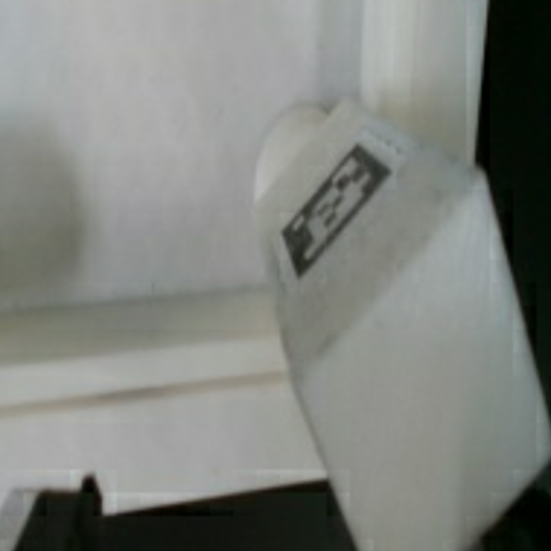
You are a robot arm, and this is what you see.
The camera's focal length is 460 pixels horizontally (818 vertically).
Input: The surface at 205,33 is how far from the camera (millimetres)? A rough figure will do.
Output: 143 mm
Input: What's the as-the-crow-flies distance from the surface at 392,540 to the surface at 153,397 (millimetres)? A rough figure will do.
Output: 81 mm
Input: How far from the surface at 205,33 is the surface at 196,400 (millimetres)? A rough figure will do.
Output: 64 mm
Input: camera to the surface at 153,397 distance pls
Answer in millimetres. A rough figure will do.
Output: 134 mm
